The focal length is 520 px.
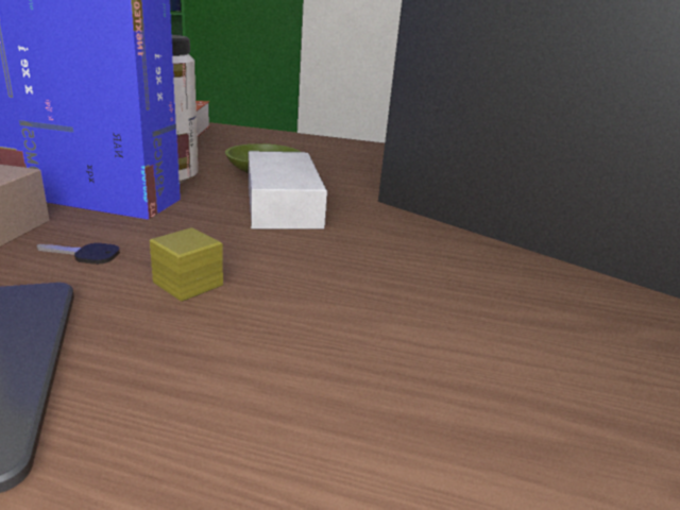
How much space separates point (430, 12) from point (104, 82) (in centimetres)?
25.8

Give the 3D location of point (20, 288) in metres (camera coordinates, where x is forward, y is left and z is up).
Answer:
(0.288, 0.185, -0.019)

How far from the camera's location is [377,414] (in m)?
0.23

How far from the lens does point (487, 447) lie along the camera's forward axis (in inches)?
8.76

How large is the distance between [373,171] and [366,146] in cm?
12.5

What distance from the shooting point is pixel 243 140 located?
688mm

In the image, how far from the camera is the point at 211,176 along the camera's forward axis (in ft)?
1.75

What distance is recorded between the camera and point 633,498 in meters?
0.21

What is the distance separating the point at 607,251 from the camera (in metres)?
0.39

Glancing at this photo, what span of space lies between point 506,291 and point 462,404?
0.13 meters

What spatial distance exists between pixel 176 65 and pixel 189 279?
0.24 metres

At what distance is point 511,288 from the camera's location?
1.176ft

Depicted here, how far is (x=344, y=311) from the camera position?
1.023 ft

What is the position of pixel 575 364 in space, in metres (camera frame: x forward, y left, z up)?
(0.283, -0.125, -0.059)

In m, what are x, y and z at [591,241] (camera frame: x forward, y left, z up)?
(0.390, -0.183, 0.010)

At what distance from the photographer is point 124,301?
301 mm
